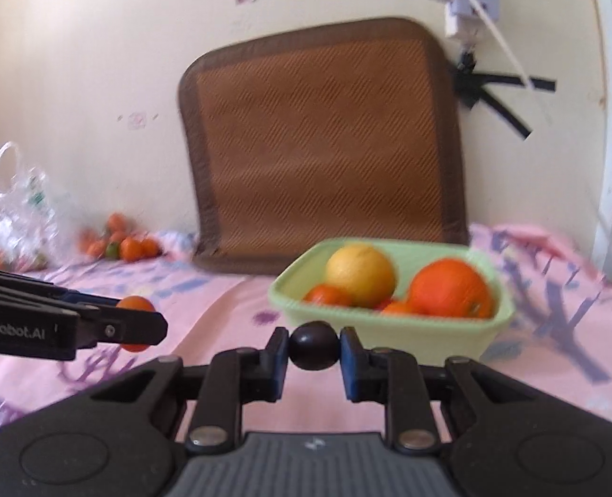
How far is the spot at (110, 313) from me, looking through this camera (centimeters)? around 12.0 centimeters
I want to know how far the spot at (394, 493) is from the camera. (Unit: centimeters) around 4.2 centimeters
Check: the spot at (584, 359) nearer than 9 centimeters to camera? no
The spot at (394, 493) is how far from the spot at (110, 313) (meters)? around 0.119 meters
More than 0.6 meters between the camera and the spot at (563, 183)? no
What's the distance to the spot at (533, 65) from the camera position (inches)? around 14.9 inches
